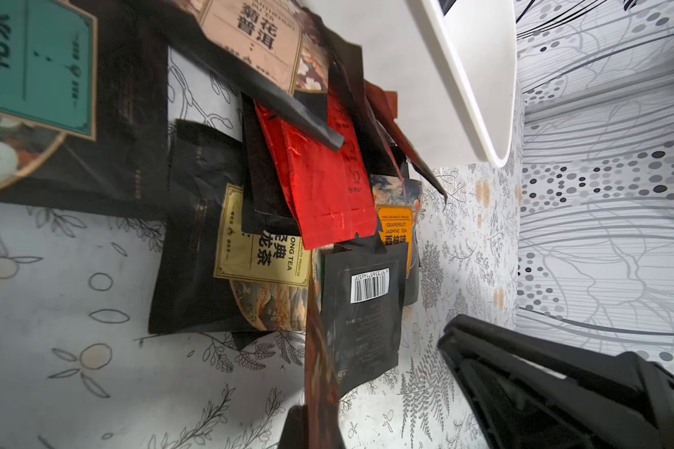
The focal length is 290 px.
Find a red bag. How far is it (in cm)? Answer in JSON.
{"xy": [322, 176], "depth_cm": 11.9}
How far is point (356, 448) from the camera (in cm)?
19.4
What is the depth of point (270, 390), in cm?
14.2
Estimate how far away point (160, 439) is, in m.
0.106
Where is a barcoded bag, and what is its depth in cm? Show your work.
Pixel: (364, 278)
Edge pixels: (361, 384), (365, 252)
Size in pixels = √((365 − 361)² + (384 − 252)²) = 132 px
Physical size ≈ 8.5 cm
Distance from the camera = focal length × physical size ÷ size in pixels = 290 × 8.5 ÷ 132 = 18.7 cm
